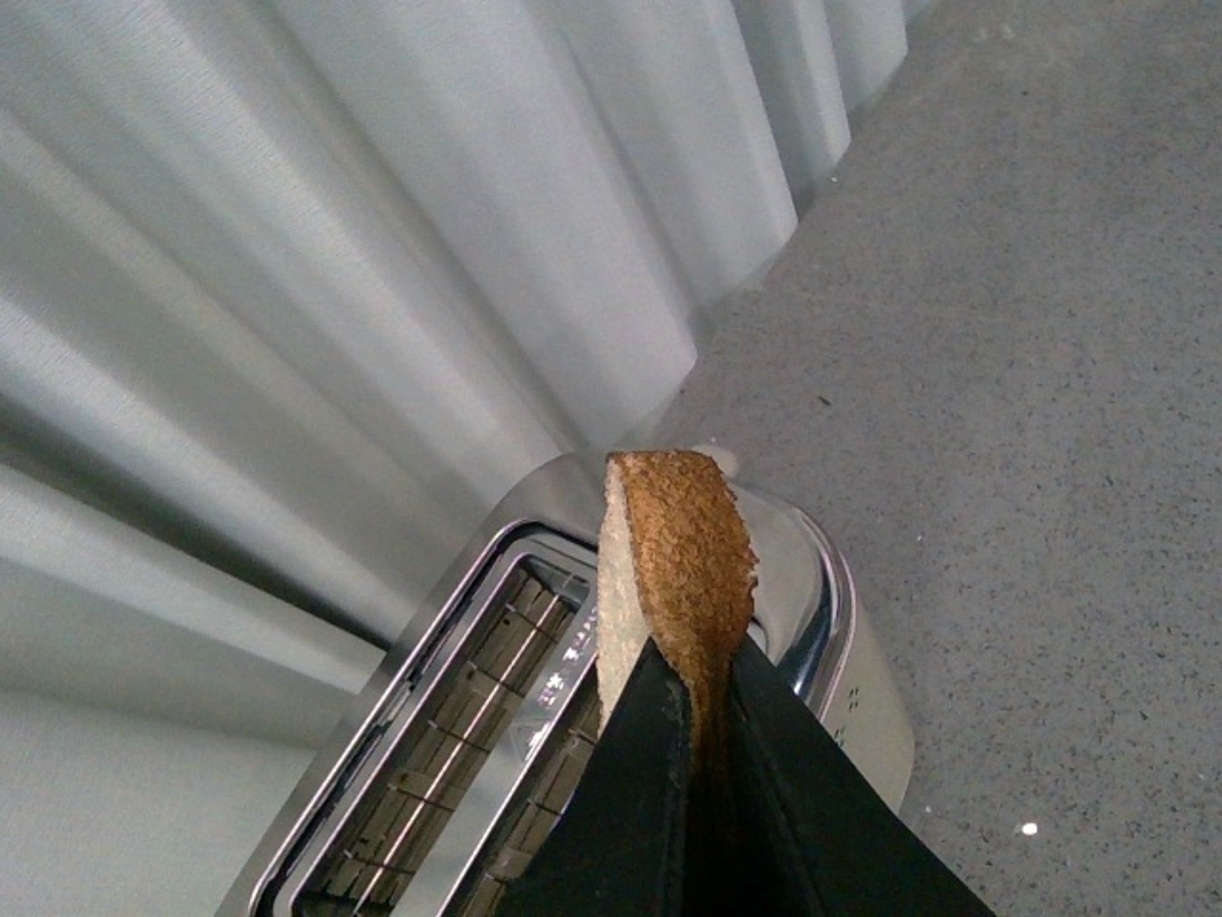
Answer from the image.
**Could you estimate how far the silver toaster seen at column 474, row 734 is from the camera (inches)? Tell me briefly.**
Looks like 10.9in.

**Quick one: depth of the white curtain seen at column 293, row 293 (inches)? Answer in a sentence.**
That's 14.5in.

